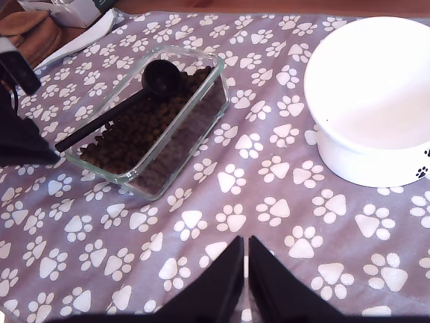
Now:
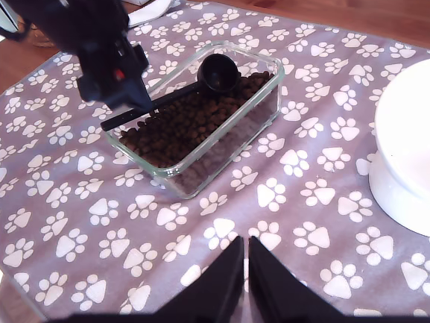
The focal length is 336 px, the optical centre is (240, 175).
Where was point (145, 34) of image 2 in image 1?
[95, 54]
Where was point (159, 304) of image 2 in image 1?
[143, 301]
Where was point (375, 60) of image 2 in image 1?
[311, 36]
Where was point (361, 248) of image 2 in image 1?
[317, 211]
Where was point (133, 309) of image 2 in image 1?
[117, 310]
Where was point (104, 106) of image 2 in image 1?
[66, 129]
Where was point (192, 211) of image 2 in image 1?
[161, 210]
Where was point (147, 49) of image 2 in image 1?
[98, 68]
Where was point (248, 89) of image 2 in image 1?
[194, 86]
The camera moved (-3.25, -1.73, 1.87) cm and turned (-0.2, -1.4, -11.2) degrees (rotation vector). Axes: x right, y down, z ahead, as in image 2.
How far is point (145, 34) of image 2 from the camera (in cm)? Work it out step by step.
In image 1: (95, 54)
Lens distortion: small
Corrected for the turn = (95, 54) rotated by (0.2, 1.4, 11.2) degrees = (130, 29)
Shift in x = 130 - 145 = -15 px
Pixels from centre = 130 - 240 = -110 px
Depth = (focal length * move right - pixels from centre * move ahead) / shift = (336 * (-3.25) - (-110) * 1.87) / (-15) = (-1092 - (-205.7)) / (-15) = -886.3 / (-15) = 59.1 cm
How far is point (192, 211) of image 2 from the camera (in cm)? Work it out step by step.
In image 1: (161, 210)
Lens distortion: small
Corrected for the turn = (161, 210) rotated by (0.2, 1.4, 11.2) degrees = (164, 194)
Shift in x = 164 - 192 = -28 px
Pixels from centre = 164 - 240 = -76 px
Depth = (focal length * move right - pixels from centre * move ahead) / shift = (336 * (-3.25) - (-76) * 1.87) / (-28) = (-1092 - (-142.12)) / (-28) = -949.88 / (-28) = 33.9 cm
